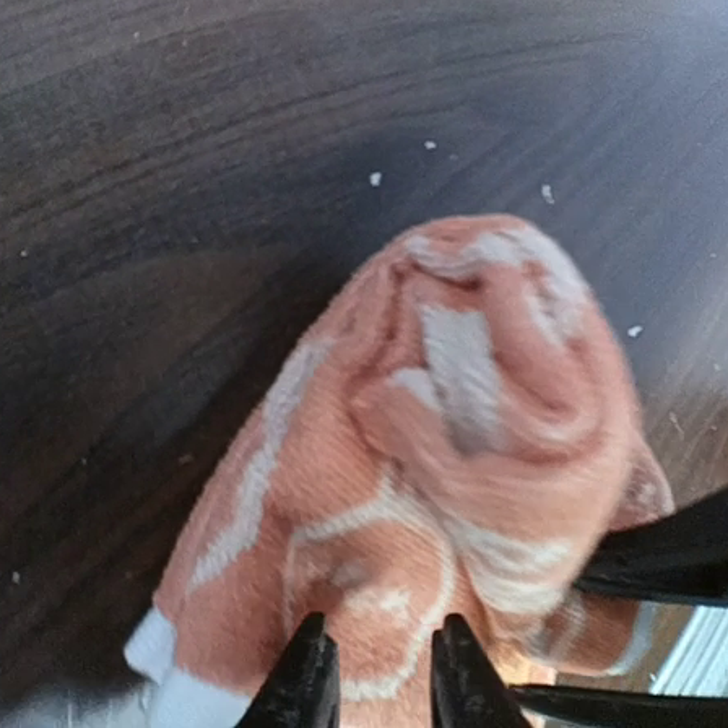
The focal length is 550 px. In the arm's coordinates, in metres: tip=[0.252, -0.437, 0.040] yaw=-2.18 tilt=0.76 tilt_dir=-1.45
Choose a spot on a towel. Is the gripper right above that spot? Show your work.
Towel: at (442, 450)
Where the gripper would land: (309, 589)
Error right in the picture ~ 0.000 m
Error up in the picture ~ 0.038 m
Picture right, in the arm's axes = (cos(yaw), sin(yaw)) = (cos(-2.18), sin(-2.18)) = (-0.572, -0.820)
Picture up, in the arm's axes = (-sin(yaw), cos(yaw)) = (0.820, -0.572)
Move = error right * picture right + error up * picture up = 0.000 * (-0.572, -0.820) + 0.038 * (0.820, -0.572) = (0.031, -0.022) m
Goal = tip + move = (0.252, -0.437) + (0.031, -0.022) = (0.283, -0.459) m
Length of the move = sqrt(0.031**2 + (-0.022)**2) = 0.038 m
Lined up (within 0.02 m)? 0.038 >= 0.02, so no
